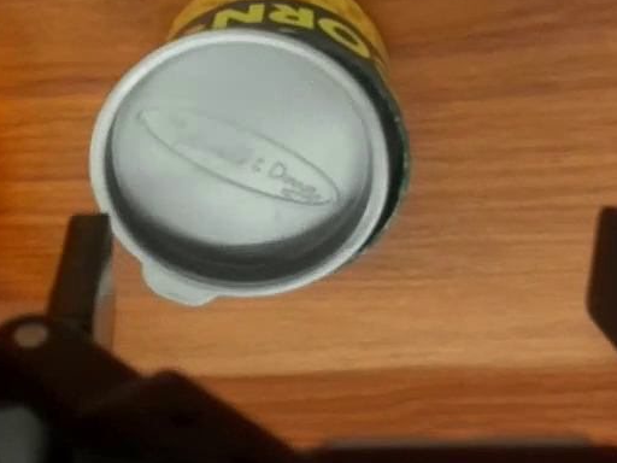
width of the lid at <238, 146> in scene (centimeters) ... 6
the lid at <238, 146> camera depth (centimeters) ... 20
